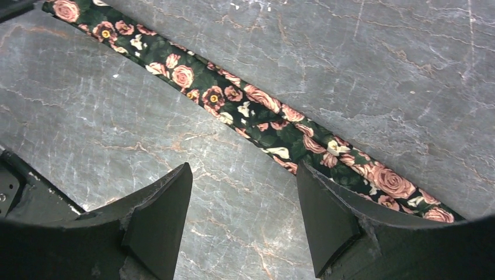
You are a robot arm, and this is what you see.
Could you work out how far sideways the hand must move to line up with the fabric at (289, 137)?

To line the gripper up with the fabric, it needs to move 0.041 m right.

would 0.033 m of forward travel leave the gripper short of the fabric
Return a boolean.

true

